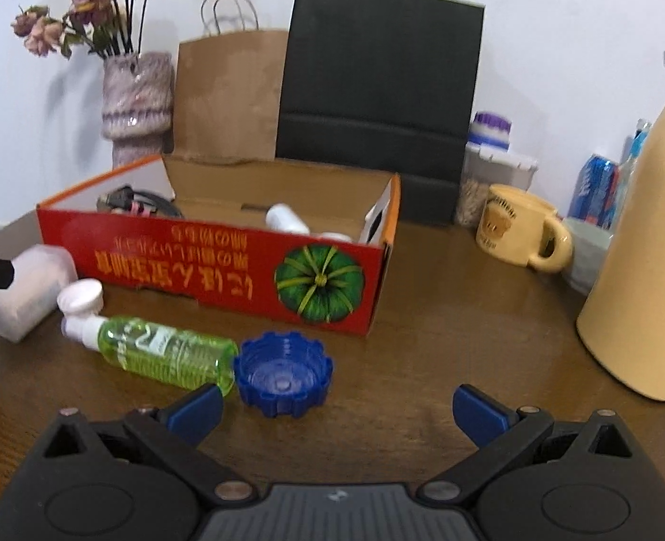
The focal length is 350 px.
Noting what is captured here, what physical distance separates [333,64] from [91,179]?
0.336 meters

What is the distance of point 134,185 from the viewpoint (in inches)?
15.82

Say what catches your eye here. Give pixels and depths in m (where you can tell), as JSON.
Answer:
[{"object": "red cardboard box", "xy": [215, 264], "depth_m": 0.242}, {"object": "translucent plastic case", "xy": [29, 288]}, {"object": "tall cream flask", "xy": [657, 226]}, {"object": "blue lid", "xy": [284, 374], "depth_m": 0.186}, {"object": "green bottle", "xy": [167, 355], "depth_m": 0.171}, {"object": "white cap", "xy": [82, 295], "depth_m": 0.230}]

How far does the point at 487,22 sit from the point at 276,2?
0.352 meters

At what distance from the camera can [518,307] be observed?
1.017 ft

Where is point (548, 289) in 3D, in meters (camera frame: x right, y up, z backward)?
(0.249, -0.017, -0.354)

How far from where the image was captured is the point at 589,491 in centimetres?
4.2

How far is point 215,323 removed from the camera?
0.247 metres

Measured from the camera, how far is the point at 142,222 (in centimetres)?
23.5

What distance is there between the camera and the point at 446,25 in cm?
36.5

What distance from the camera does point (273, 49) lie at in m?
0.468

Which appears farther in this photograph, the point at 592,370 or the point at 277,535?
the point at 592,370

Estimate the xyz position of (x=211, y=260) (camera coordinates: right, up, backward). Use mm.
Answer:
(-85, 8, -240)

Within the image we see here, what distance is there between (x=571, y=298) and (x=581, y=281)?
0.034 metres

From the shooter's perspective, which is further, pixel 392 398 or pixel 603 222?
pixel 603 222

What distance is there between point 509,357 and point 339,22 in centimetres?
44.9

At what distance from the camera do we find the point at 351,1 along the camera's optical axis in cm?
37.7
